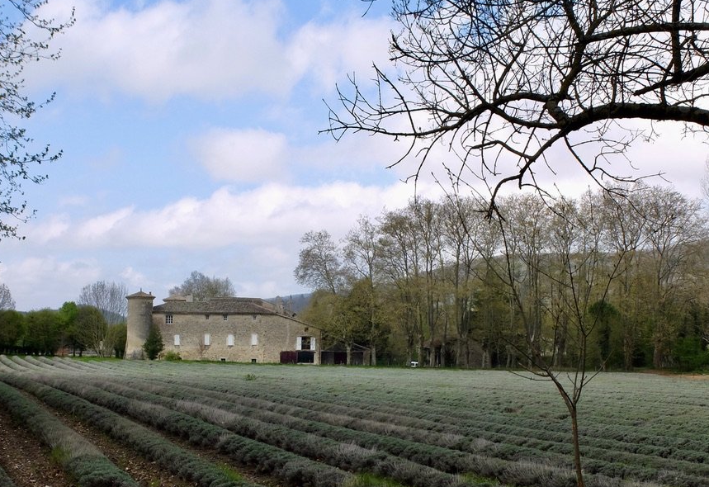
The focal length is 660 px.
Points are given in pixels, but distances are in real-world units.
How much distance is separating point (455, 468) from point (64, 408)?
12.1m

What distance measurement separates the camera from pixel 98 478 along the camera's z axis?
8848mm

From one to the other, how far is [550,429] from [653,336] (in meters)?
35.7

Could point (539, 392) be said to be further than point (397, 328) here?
No

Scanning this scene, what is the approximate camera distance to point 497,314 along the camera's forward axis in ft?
172

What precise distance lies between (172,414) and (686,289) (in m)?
41.3

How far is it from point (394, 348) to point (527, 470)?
53.8 metres

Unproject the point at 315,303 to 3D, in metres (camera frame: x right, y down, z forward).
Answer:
(-3.64, 5.59, 61.80)

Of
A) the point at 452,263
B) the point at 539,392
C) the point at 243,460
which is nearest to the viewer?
the point at 243,460

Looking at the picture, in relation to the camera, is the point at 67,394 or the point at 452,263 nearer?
the point at 67,394

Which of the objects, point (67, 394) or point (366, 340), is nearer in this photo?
point (67, 394)

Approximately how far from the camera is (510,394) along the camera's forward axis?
23.0 m

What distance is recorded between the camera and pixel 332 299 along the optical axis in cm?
5768

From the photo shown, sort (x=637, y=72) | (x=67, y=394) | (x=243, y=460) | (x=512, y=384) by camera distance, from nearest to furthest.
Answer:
(x=637, y=72) → (x=243, y=460) → (x=67, y=394) → (x=512, y=384)

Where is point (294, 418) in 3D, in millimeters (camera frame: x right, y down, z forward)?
(-1386, 4026, 15176)

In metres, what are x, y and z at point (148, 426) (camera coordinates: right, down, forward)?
(-4.83, 4.30, 15.47)

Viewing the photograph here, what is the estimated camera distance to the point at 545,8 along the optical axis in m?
4.31

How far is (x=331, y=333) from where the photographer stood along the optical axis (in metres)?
59.0

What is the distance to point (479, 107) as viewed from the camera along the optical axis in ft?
15.6

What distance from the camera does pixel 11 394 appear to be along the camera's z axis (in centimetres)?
1953

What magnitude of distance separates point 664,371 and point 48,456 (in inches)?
1761

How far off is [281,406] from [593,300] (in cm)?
3223

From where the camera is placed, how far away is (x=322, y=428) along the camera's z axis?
13.7m
